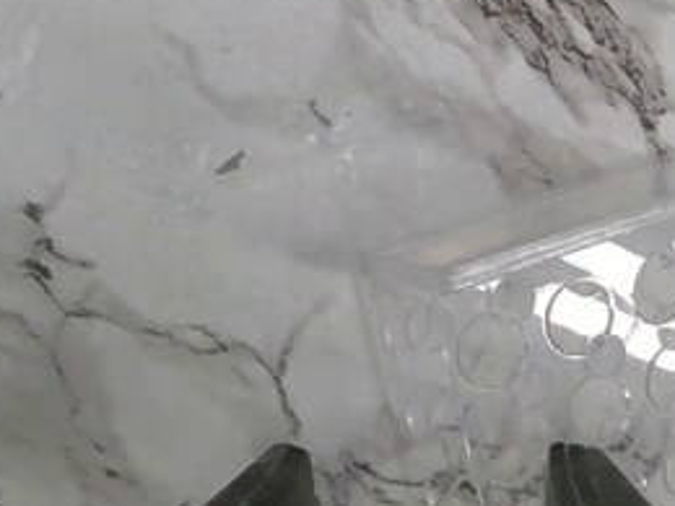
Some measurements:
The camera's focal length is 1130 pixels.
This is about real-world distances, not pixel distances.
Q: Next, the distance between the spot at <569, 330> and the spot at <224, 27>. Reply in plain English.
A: They're about 9.6 cm apart.
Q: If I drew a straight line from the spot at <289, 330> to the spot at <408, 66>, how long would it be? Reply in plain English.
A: It comes to 5.7 cm.
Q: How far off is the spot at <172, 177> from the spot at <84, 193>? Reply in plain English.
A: About 1.6 cm.
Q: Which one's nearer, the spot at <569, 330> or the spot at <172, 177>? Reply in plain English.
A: Pretty sure it's the spot at <172, 177>.
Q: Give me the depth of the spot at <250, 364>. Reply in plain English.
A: Roughly 21.8 cm from the viewpoint.
